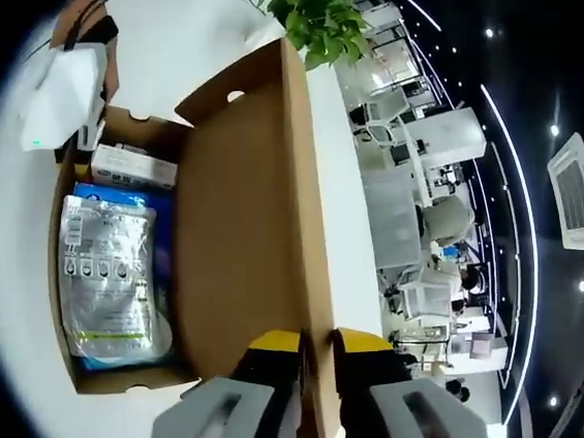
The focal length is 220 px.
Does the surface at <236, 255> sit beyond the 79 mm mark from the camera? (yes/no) Yes
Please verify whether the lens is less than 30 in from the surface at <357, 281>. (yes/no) Yes
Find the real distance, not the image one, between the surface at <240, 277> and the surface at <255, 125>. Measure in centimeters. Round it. Approximately 13 cm
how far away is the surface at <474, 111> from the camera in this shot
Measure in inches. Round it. Approximately 137 in
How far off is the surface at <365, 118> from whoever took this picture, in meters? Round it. Approximately 2.10 m
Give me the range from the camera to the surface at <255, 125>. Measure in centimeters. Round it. Approximately 18 cm
